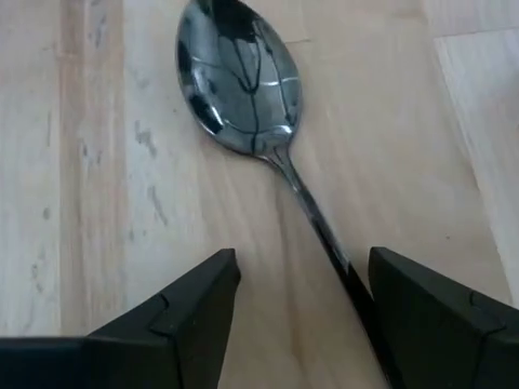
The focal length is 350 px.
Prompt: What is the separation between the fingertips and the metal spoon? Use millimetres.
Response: 57

